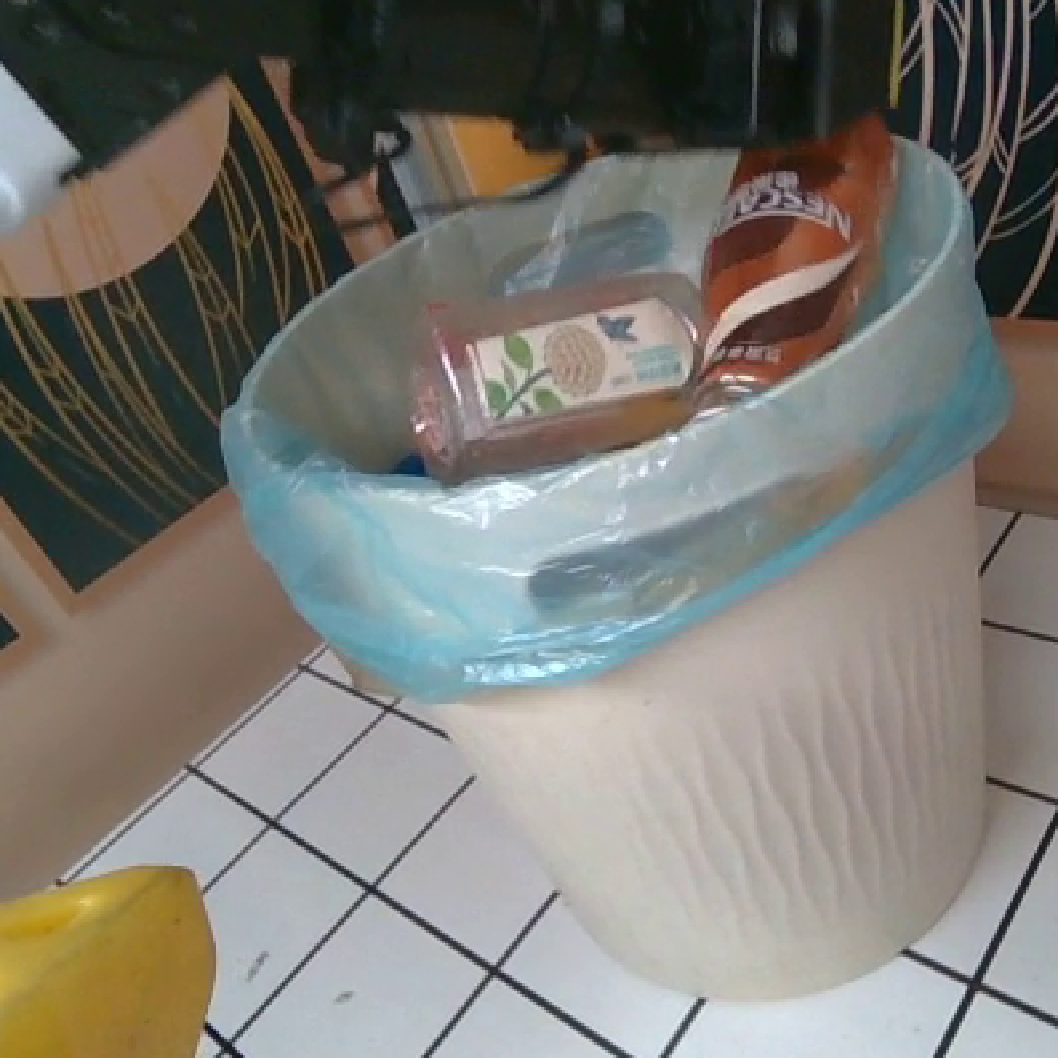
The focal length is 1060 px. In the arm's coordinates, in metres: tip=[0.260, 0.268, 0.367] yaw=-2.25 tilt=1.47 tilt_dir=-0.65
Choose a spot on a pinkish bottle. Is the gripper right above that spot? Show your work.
Pinkish bottle: pixel (558, 369)
Where the gripper would land: below the image
Error right in the image ~ -0.043 m
Error up in the image ~ 0.265 m
Image right, in the arm's axes = (cos(yaw), sin(yaw)) = (cos(-2.25), sin(-2.25)) = (-0.628, -0.778)
Image up, in the arm's axes = (-sin(yaw), cos(yaw)) = (0.778, -0.628)
Move = error right * image right + error up * image up = -0.043 * (-0.628, -0.778) + 0.265 * (0.778, -0.628) = (0.233, -0.133) m
Goal = tip + move = (0.260, 0.268) + (0.233, -0.133) = (0.493, 0.135) m
Distance to move = sqrt(0.233**2 + (-0.133)**2) = 0.268 m
Lined up (within 0.02 m)? 0.268 >= 0.02, so no
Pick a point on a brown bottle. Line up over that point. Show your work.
Brown bottle: pixel (787, 246)
Where the gripper would land: below the image
Error right in the image ~ 0.039 m
Error up in the image ~ 0.263 m
Image right, in the arm's axes = (cos(yaw), sin(yaw)) = (cos(-2.25), sin(-2.25)) = (-0.628, -0.778)
Image up, in the arm's axes = (-sin(yaw), cos(yaw)) = (0.778, -0.628)
Move = error right * image right + error up * image up = 0.039 * (-0.628, -0.778) + 0.263 * (0.778, -0.628) = (0.180, -0.196) m
Goal = tip + move = (0.260, 0.268) + (0.180, -0.196) = (0.440, 0.072) m
Distance to move = sqrt(0.180**2 + (-0.196)**2) = 0.266 m
Lined up to begin with (within 0.02 m)? 0.266 >= 0.02, so no
